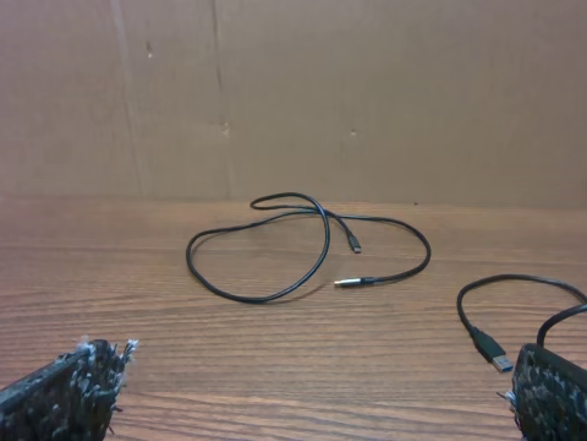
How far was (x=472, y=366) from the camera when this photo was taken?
0.321 metres

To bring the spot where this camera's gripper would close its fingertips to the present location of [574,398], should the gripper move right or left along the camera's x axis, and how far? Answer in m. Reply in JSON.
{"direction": "right", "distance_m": 0.046}

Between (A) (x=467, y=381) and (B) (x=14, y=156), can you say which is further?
(B) (x=14, y=156)

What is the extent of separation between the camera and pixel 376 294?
414 mm

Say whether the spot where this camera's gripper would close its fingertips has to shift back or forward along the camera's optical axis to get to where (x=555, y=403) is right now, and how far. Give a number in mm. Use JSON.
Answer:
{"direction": "back", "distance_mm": 19}

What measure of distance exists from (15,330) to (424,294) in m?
0.400

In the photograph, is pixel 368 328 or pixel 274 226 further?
pixel 274 226

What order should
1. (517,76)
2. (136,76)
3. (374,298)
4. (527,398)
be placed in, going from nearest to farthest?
(527,398) → (374,298) → (517,76) → (136,76)

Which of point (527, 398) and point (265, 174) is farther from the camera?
point (265, 174)

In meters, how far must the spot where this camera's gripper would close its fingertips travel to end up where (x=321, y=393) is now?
0.234

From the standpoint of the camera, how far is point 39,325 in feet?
1.293

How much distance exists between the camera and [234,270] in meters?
0.466

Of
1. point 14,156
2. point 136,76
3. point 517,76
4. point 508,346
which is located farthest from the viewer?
point 14,156

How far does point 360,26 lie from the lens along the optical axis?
20.79 inches

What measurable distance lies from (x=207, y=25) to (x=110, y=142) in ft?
0.783

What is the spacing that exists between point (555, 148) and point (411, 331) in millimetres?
405

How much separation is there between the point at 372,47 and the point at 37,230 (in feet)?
1.740

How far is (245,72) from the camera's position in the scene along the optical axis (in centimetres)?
57.2

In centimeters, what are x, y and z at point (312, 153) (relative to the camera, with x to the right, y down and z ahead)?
(3.0, -10.2, 61.0)

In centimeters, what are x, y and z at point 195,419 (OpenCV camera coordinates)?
(-7.1, 14.4, 29.2)

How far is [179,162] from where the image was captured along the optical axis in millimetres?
640

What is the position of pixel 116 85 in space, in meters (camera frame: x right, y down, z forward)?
(-0.259, -0.199, 0.600)

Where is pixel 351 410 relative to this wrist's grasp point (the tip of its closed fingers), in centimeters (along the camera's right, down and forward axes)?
(3.6, 10.6, 19.5)

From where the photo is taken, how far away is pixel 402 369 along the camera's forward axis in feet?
1.058

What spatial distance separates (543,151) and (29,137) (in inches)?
31.24

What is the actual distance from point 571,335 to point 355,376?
209 mm

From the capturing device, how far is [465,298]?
15.79 inches
